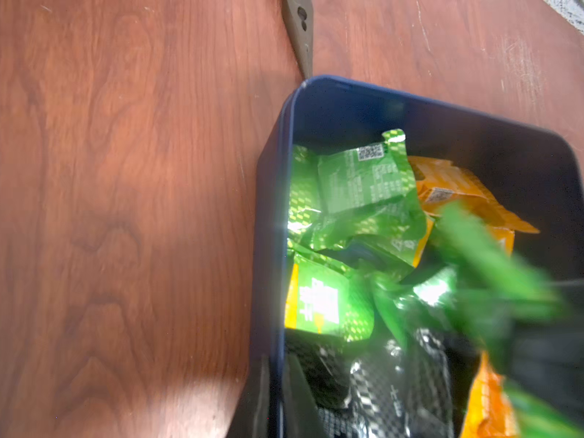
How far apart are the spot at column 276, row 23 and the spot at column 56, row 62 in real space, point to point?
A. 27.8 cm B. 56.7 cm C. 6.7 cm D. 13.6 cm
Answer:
D. 13.6 cm
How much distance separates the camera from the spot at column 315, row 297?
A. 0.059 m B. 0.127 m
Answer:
B. 0.127 m
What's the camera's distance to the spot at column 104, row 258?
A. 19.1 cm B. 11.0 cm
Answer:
B. 11.0 cm
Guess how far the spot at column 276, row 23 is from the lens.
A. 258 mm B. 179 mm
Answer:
B. 179 mm
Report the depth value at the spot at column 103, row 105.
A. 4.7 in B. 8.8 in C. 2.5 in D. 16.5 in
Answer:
A. 4.7 in
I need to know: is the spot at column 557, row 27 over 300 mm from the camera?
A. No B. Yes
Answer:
B. Yes
